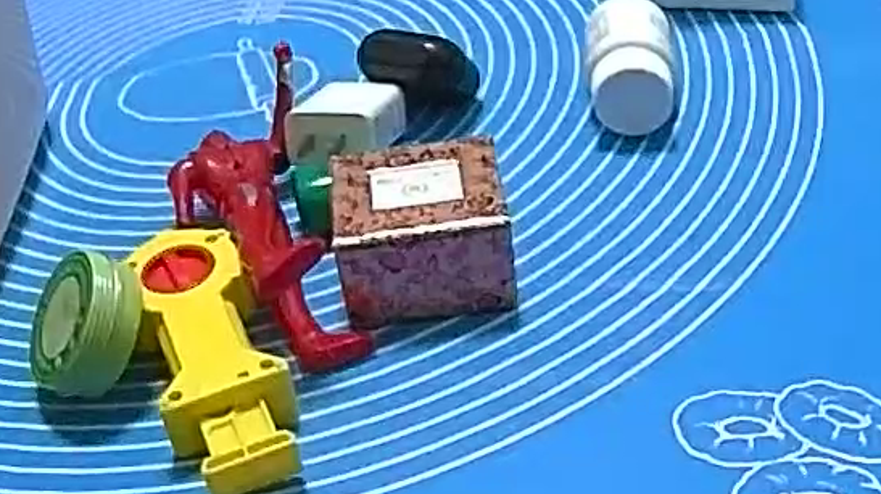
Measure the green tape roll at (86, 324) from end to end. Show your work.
True size: about 5.2 cm
Edges: (77, 404), (96, 249)
Apparent size = sqrt((96 - 77)^2 + (404 - 249)^2) = 156 px
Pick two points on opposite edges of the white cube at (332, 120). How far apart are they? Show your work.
True size: about 5.0 cm
Edges: (286, 130), (404, 106)
Apparent size = sqrt((404 - 286)^2 + (130 - 106)^2) = 120 px
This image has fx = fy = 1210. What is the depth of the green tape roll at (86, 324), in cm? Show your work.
Depth = focal length * true size / apparent size = 1210 * 5.2 / 156 = 40.3 cm
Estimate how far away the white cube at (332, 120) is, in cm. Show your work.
Depth = focal length * true size / apparent size = 1210 * 5.0 / 120 = 50.4 cm
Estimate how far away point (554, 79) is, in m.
0.531
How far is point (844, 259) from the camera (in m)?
0.415
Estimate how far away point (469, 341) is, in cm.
40.4
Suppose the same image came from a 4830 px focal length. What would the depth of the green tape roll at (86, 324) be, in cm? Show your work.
Depth = focal length * true size / apparent size = 4830 * 5.2 / 156 = 161.0 cm
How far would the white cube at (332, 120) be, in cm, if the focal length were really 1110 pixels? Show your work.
Depth = focal length * true size / apparent size = 1110 * 5.0 / 120 = 46.2 cm
